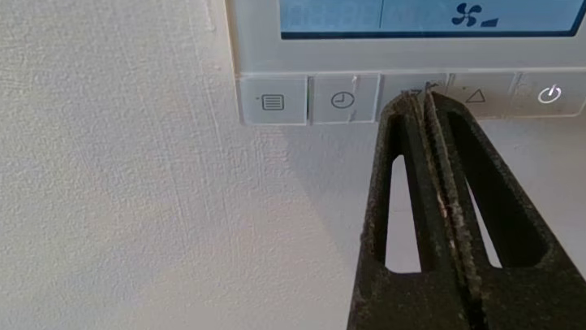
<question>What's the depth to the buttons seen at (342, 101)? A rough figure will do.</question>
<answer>Looks like 12cm.</answer>
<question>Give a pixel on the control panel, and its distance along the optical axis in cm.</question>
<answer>(426, 54), 11cm</answer>
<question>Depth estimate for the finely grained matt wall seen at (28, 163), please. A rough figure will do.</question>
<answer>The camera is 15cm from the finely grained matt wall seen at (28, 163).</answer>
